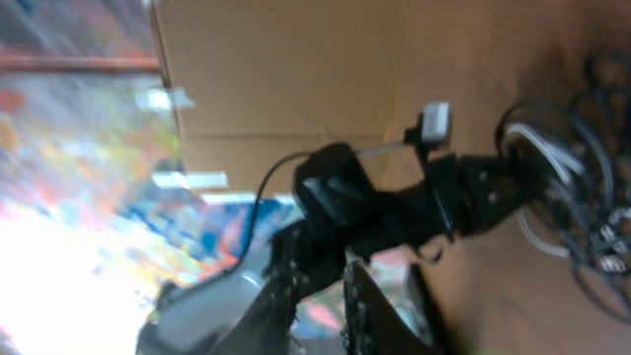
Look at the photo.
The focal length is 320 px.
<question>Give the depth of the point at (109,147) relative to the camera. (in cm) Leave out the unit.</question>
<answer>93.9</answer>
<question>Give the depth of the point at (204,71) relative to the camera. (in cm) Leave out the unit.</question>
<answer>82.3</answer>
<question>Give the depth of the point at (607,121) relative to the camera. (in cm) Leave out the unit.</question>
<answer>23.5</answer>
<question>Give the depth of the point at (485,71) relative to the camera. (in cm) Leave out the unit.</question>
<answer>40.1</answer>
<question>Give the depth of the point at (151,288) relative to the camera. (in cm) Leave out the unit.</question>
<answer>122.2</answer>
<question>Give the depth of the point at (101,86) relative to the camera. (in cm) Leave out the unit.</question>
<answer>85.1</answer>
